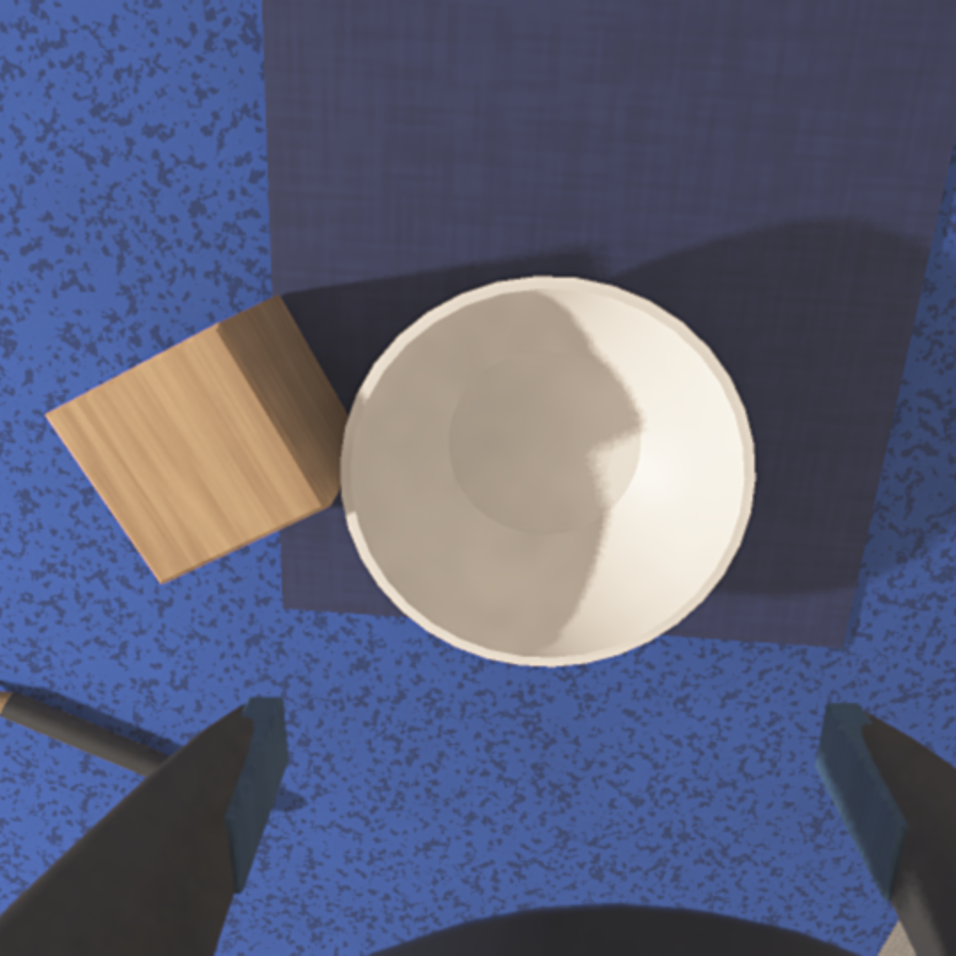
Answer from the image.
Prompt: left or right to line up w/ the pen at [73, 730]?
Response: left

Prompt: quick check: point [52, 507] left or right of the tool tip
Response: left

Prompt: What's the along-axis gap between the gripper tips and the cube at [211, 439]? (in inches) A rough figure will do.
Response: 4

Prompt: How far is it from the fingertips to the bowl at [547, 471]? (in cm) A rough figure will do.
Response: 15

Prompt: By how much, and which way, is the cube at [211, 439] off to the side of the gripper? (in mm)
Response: left by 86

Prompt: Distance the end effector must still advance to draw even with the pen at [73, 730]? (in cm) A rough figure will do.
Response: 15

